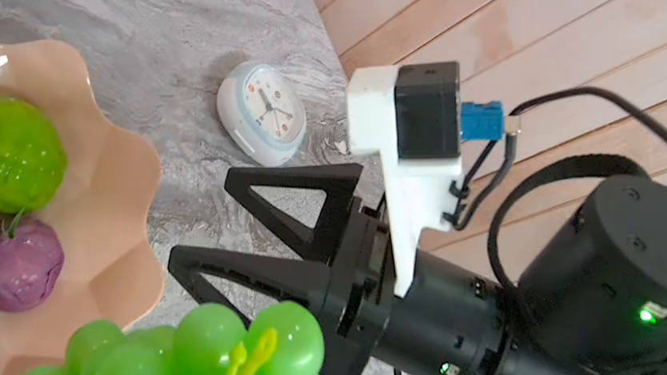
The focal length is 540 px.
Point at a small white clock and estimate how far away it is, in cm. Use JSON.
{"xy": [262, 116], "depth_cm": 54.5}
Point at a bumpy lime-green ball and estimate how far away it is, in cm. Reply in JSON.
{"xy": [6, 152], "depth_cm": 32.3}
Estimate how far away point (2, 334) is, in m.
0.346
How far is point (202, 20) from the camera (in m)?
0.586
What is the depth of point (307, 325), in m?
0.128
